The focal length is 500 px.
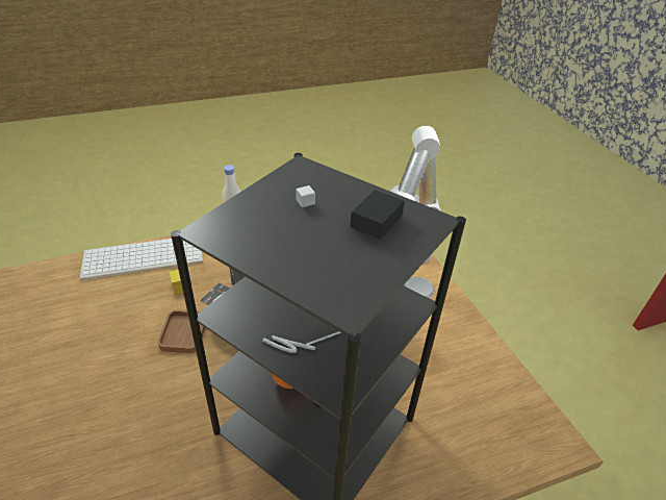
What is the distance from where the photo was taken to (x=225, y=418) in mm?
1113

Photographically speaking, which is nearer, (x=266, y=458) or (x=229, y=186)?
(x=266, y=458)

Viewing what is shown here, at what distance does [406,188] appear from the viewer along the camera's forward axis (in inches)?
50.83

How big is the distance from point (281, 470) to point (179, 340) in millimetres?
439

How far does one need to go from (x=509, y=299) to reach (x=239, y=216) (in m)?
2.315

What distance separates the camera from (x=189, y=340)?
1.272 metres

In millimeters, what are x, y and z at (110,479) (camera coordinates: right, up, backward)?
(-455, -469, -993)

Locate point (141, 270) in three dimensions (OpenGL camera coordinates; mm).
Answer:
(-571, -60, -1451)

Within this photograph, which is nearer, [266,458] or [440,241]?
[440,241]

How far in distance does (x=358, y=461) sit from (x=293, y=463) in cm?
13.4

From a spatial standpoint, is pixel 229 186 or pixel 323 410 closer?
pixel 323 410

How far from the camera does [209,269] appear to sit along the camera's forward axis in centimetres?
148.2

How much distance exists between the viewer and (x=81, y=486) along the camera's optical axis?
38.50 inches

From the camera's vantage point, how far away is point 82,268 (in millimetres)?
1440

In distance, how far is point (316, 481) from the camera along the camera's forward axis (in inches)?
39.87

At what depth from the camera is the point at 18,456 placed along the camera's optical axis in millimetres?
1015

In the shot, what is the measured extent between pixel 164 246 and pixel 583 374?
199.7cm
